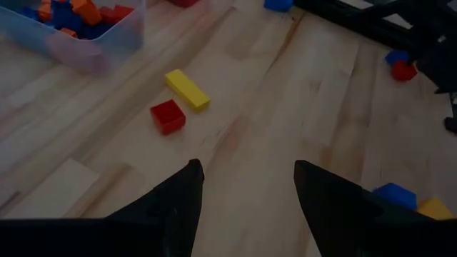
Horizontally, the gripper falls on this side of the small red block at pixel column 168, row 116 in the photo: right
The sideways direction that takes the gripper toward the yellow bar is left.
